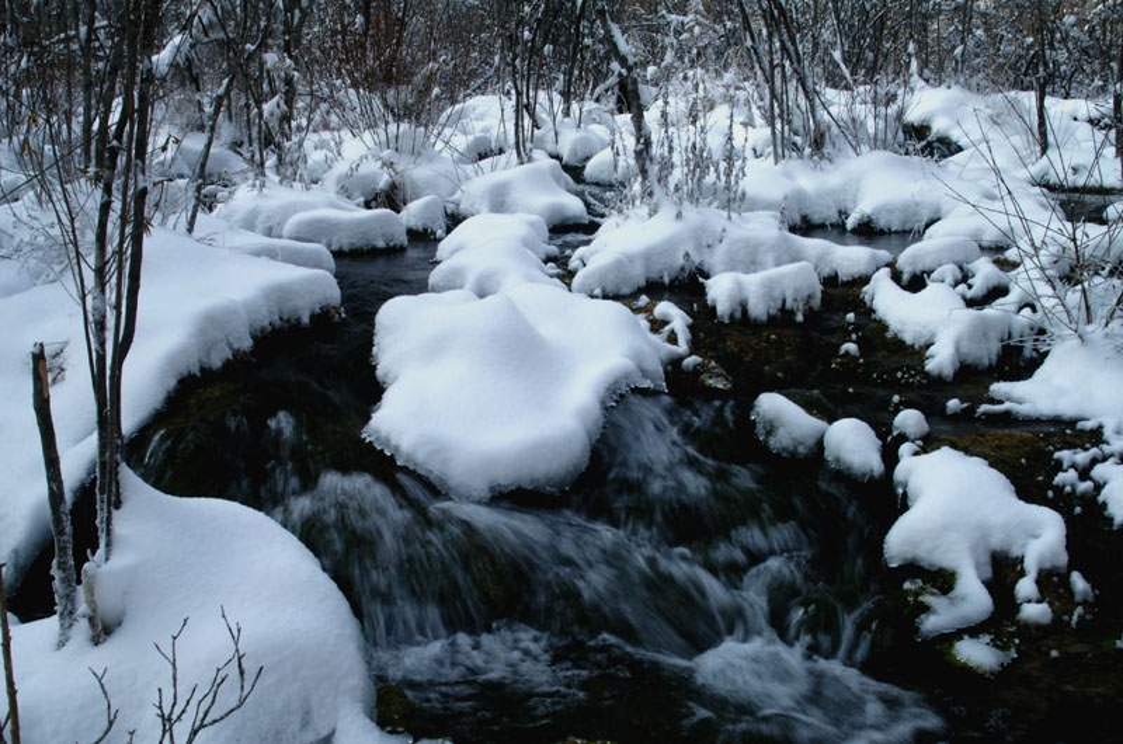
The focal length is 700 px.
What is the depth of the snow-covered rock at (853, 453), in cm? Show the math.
Edges: (854, 417), (854, 477)
Real size ≈ 28.2 cm
Apparent size = 477 − 417 = 60 px
Depth = focal length × real size ÷ apparent size = 700 × 28.2 ÷ 60 = 329.0 cm
